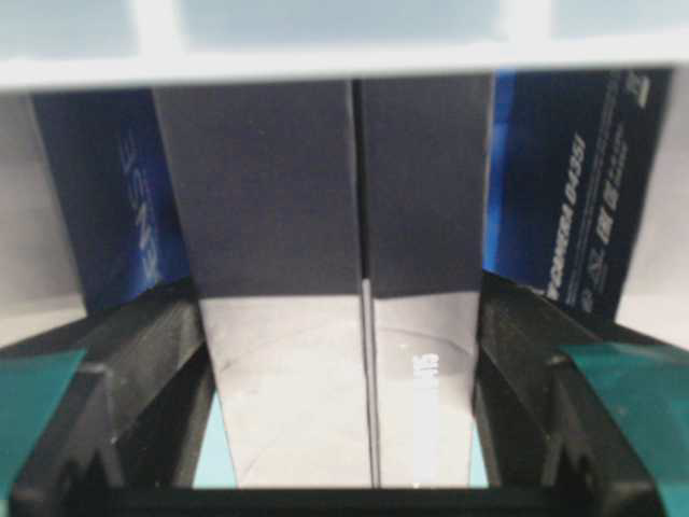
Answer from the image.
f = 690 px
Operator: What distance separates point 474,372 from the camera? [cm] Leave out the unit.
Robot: 14.0
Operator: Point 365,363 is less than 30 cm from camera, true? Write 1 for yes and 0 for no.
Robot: 1
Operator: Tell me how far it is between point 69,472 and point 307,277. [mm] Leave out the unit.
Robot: 54
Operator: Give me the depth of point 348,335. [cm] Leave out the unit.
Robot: 13.4
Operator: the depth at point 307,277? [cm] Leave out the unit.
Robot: 12.8
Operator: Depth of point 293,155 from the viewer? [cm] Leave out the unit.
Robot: 11.5
